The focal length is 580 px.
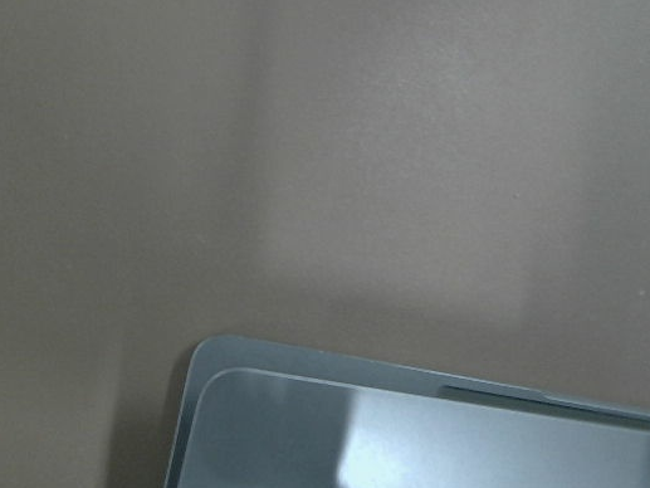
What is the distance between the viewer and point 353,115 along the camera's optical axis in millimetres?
206

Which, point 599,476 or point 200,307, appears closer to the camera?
point 200,307

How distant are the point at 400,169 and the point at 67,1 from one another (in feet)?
0.393

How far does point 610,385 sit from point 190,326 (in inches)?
6.56

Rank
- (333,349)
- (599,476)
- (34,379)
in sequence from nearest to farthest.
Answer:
(34,379), (333,349), (599,476)

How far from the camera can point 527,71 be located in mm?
227

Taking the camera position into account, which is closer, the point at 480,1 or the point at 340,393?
the point at 340,393

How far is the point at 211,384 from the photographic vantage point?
181 millimetres

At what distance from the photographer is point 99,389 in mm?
178

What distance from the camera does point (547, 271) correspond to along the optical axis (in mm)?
227

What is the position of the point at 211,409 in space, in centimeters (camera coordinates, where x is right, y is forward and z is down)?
(-3.5, 18.1, 5.2)

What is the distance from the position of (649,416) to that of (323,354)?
0.447ft

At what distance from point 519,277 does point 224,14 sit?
14.2 cm

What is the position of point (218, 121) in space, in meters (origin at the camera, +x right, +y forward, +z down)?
(-0.035, 0.192, -0.040)

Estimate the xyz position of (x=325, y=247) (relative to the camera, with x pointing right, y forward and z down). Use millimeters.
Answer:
(0, 201, 1)

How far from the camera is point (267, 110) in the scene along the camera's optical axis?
197mm

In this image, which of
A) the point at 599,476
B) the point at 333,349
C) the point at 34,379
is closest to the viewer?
the point at 34,379

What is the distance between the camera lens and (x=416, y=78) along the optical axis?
0.214 meters

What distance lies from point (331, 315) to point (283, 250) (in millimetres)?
28

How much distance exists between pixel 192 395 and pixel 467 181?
12.3cm

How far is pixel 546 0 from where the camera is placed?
23.1cm

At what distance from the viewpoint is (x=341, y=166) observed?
20.4 cm

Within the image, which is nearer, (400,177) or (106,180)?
(106,180)
